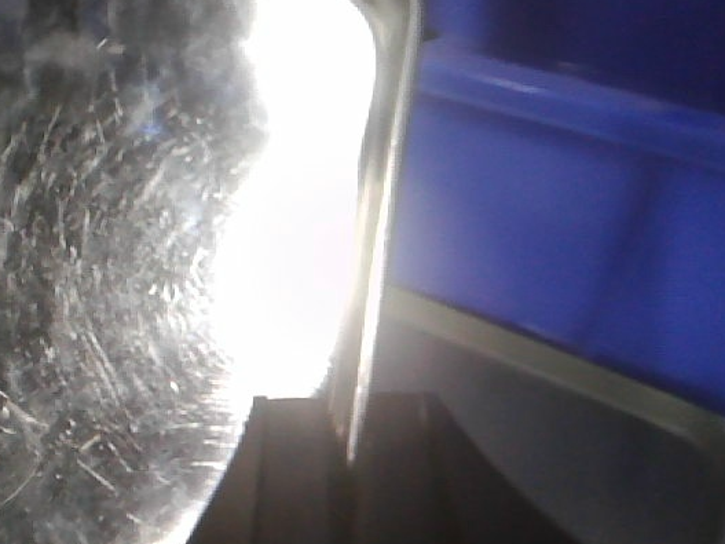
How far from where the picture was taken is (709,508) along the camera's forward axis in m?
0.338

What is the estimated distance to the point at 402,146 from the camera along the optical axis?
160mm

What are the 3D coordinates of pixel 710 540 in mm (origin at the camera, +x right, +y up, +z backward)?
(161, -125, -330)

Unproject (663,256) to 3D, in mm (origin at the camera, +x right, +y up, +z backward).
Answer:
(135, 7, -314)

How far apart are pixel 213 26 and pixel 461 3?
1.546 feet

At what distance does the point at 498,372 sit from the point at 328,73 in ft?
0.859

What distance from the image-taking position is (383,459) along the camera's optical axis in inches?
3.72

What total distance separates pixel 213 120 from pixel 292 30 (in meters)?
0.027

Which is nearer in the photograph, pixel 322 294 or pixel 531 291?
pixel 322 294

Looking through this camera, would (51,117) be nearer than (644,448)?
Yes

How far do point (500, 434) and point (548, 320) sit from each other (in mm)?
71

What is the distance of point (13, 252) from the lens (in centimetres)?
16.7

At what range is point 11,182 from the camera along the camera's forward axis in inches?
6.64

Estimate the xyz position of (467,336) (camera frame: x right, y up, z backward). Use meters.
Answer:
(0.057, -0.035, -0.377)

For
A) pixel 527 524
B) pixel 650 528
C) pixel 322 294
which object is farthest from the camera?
pixel 650 528

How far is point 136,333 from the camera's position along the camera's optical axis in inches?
6.10

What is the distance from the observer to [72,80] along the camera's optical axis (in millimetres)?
162

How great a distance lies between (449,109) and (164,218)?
19.0cm

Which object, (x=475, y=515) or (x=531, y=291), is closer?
(x=475, y=515)

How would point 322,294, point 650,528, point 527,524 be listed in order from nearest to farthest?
1. point 527,524
2. point 322,294
3. point 650,528

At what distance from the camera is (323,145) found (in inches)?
5.99

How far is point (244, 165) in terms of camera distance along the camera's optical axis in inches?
6.08

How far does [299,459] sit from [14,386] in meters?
0.100
